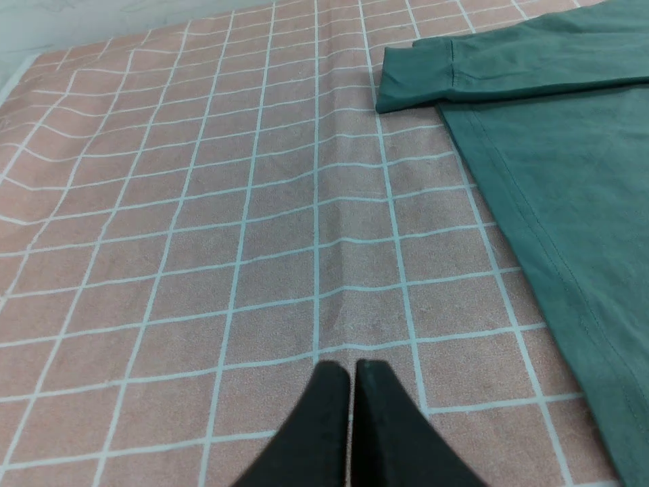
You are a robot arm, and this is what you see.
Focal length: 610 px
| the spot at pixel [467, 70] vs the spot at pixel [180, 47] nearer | spot at pixel [467, 70] |
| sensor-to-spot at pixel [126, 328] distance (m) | 0.33 |
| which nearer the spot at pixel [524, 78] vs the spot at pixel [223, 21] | spot at pixel [524, 78] |
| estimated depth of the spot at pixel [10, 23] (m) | 0.71 |
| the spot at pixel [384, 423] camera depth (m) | 0.09 |
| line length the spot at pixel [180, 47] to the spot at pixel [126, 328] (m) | 0.40 |
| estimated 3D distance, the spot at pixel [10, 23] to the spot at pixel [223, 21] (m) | 0.25 |
